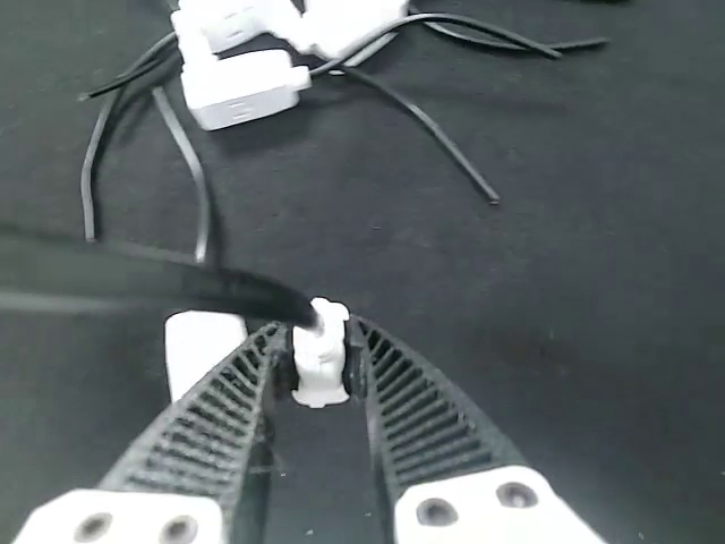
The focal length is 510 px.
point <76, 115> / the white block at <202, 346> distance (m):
0.158
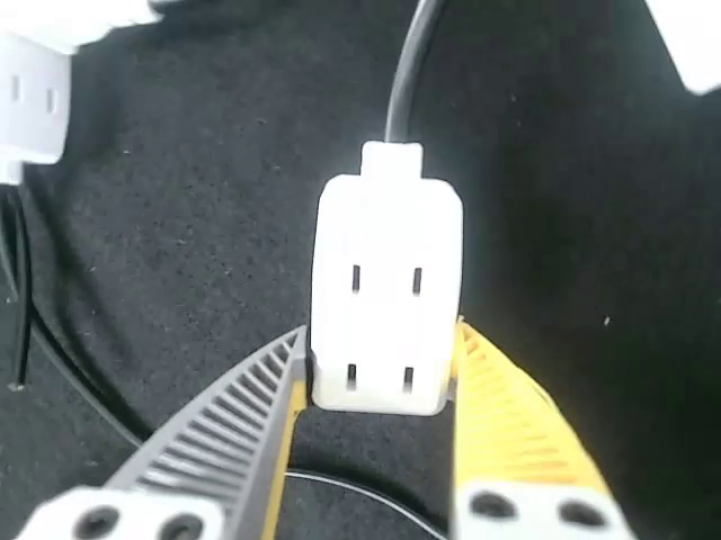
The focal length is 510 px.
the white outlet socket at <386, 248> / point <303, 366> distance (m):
0.032
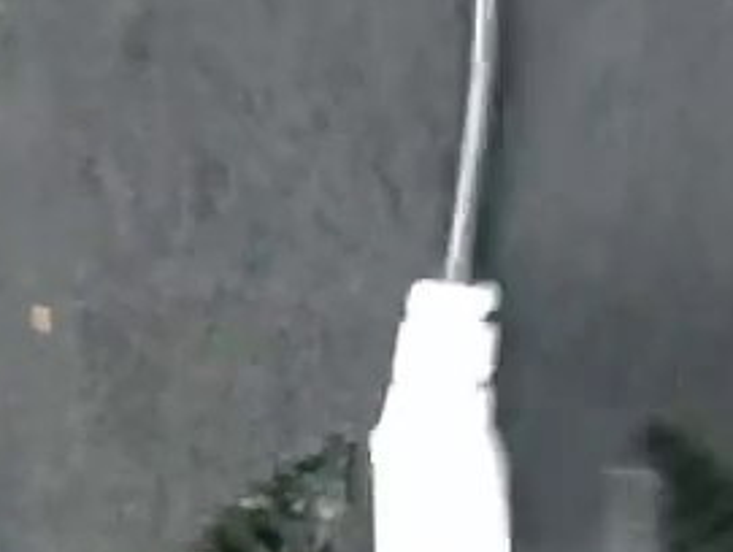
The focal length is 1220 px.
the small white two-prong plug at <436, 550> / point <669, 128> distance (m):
0.052
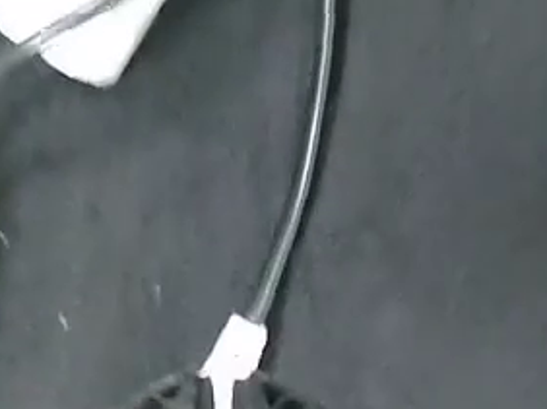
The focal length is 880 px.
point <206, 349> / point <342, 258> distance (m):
0.038
